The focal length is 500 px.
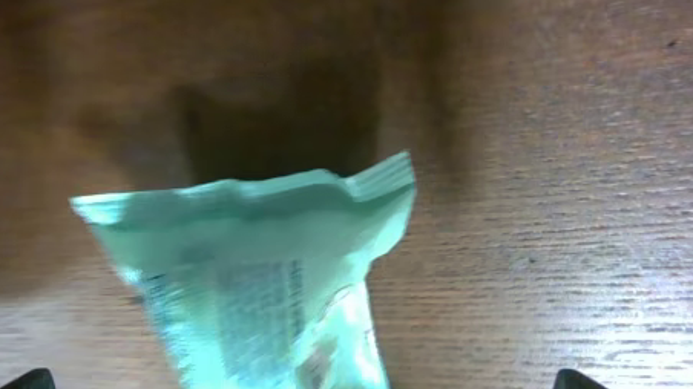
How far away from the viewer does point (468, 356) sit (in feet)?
0.468

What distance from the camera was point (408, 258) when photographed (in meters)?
0.135

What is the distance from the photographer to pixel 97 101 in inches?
5.33

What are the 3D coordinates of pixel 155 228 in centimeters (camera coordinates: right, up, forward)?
(-4.5, -0.8, 11.5)

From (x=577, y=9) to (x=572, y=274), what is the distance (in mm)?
63

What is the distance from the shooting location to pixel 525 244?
0.419 ft

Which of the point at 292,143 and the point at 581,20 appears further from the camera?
the point at 292,143

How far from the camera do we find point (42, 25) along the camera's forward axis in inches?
5.12

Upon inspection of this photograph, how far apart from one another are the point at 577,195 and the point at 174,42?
0.347 ft

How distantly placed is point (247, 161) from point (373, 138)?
0.114 ft

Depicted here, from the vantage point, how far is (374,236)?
0.344 feet

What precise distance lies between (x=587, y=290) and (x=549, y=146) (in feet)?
0.129

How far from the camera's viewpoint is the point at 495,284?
5.25 inches

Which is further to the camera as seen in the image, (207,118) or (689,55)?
(207,118)

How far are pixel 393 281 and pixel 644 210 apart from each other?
0.062m

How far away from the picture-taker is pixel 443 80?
0.117 metres

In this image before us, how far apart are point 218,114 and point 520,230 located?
0.272 feet

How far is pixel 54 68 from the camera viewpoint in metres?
0.134

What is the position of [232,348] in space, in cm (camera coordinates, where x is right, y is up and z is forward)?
(-2.3, -3.1, 9.8)

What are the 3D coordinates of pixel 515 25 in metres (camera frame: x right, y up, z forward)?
(0.036, 0.036, 0.111)
